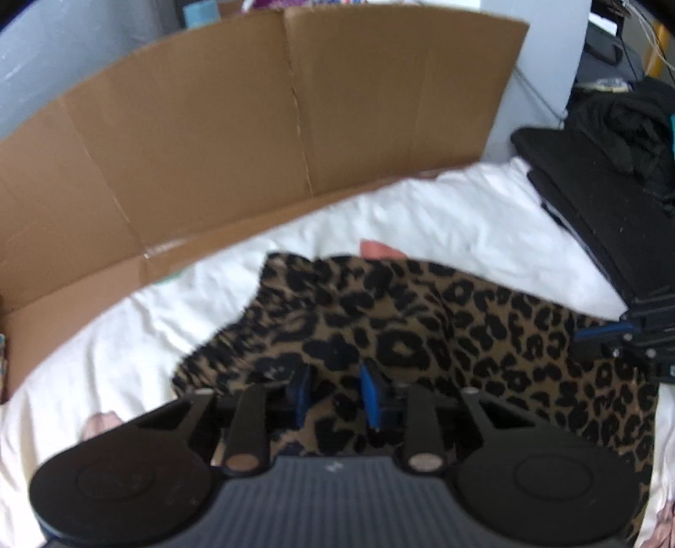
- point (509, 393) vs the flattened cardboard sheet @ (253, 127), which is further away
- I think the flattened cardboard sheet @ (253, 127).
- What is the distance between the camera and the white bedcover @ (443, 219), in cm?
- Somewhere near 27.6 centimetres.
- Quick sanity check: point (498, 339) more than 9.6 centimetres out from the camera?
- yes
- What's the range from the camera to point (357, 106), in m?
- Around 0.283 metres.
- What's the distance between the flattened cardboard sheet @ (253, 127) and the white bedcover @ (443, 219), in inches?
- My estimate is 8.2 inches.
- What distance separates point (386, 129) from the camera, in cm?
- Roughly 31.5 centimetres.
